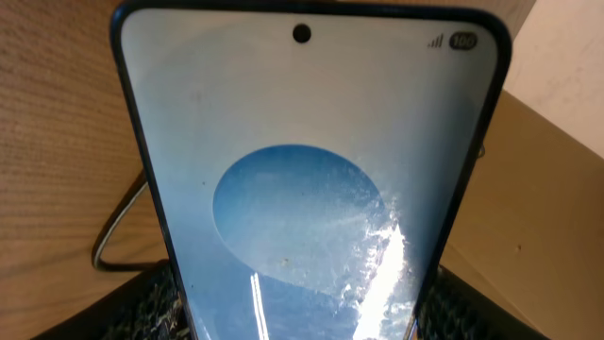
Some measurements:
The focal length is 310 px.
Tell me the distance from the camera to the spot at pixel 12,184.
Its depth is about 12.9 cm.
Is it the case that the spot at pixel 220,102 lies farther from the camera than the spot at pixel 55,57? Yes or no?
no
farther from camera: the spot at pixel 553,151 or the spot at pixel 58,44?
The spot at pixel 553,151.
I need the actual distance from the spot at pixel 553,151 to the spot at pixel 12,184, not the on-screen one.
About 100.9 cm apart.
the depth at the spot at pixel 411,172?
Approximately 6.9 cm.
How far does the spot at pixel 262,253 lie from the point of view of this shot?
That's 8.3 cm.
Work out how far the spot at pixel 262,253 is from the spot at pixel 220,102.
It's about 4.2 cm.
